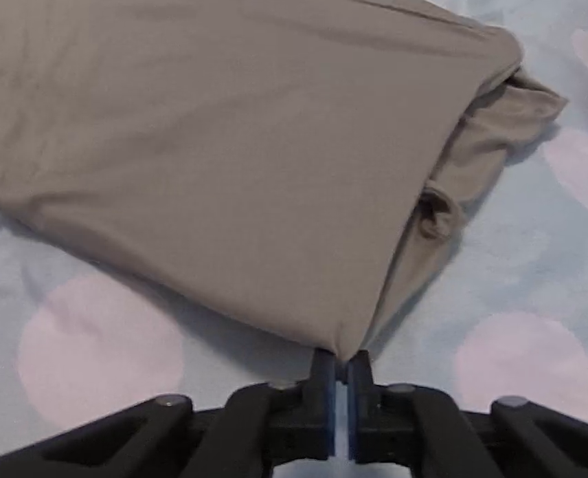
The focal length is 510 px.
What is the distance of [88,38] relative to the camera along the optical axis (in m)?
0.27

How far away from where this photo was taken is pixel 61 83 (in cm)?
25.4

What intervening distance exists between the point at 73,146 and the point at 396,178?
155 millimetres

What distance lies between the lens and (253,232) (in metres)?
0.20

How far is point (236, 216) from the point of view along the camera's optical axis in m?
0.21

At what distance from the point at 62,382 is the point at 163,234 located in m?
0.07

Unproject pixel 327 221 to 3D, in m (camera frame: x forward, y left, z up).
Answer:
(0.207, -0.013, 0.007)

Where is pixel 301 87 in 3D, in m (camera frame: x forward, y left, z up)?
(0.253, -0.003, 0.077)

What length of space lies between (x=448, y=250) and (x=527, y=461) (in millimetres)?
161

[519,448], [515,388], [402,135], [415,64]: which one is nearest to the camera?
[519,448]

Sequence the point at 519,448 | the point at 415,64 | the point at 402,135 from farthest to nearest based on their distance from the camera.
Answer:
1. the point at 415,64
2. the point at 402,135
3. the point at 519,448

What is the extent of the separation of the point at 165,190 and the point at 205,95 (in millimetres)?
61

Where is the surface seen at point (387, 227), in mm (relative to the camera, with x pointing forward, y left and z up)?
(203, -38, 4)

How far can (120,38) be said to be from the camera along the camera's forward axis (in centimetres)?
27.4

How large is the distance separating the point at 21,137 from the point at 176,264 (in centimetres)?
12.2

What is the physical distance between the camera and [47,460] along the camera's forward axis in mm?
67

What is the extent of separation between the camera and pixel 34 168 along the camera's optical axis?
0.737 ft

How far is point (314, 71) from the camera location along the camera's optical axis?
0.856 feet

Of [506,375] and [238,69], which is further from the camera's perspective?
[238,69]

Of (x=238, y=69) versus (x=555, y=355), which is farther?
(x=238, y=69)

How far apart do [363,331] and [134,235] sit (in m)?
0.10

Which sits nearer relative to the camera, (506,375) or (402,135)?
(506,375)

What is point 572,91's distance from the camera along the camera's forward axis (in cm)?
29.7
